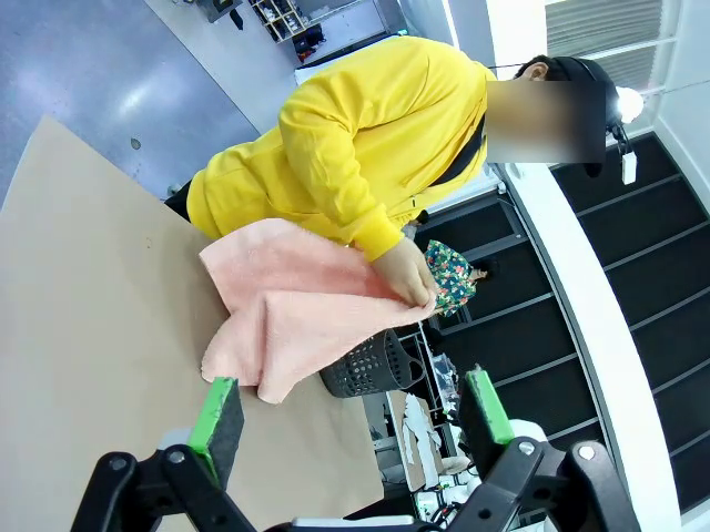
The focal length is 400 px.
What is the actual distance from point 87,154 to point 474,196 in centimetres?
509.9

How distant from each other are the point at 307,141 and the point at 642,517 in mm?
4826

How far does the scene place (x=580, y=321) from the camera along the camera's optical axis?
4.01m

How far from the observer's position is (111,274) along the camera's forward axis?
486mm

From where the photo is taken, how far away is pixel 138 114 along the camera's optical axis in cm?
198.2

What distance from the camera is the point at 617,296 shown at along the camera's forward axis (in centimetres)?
390.9

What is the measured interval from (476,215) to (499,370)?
202.9cm

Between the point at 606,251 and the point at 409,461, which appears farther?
the point at 606,251

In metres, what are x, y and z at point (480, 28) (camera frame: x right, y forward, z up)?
(1.179, 3.129, 2.269)

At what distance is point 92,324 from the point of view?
1.402ft

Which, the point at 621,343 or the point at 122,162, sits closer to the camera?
the point at 122,162

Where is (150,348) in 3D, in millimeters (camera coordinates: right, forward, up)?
(-289, 514, -108)

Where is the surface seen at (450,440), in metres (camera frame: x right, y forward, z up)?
(0.905, 3.458, -1.569)

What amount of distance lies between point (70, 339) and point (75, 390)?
6.1 cm

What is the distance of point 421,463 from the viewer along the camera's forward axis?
2.10 metres

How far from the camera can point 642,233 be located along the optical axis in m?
4.00

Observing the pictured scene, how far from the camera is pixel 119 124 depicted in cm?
180.5

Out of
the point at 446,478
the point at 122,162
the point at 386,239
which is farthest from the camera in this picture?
the point at 446,478

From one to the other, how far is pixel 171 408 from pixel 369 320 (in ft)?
1.16

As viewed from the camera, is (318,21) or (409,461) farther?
(318,21)

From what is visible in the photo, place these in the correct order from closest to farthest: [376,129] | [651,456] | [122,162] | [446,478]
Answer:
[376,129]
[122,162]
[446,478]
[651,456]

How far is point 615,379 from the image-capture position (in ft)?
11.91

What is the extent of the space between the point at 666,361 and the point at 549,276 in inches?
70.25
